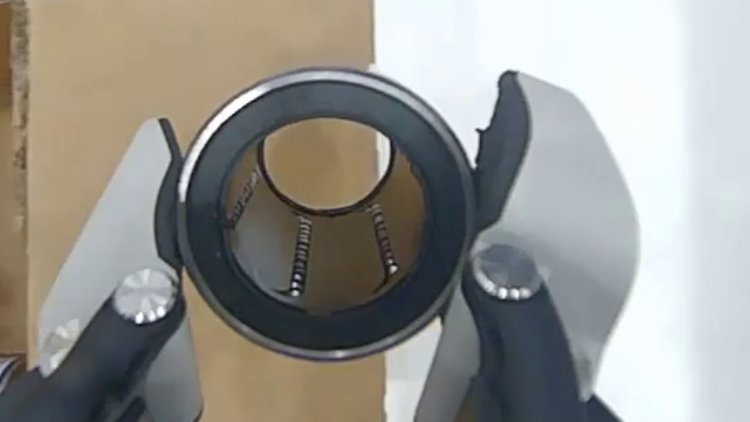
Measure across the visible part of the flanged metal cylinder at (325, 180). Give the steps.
Real size ≈ 4.7 cm
Edge pixels: (325, 69), (325, 358)
Apparent size = 358 − 69 = 289 px
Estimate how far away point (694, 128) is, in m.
0.35
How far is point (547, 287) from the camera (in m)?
0.09
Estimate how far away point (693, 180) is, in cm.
35.1
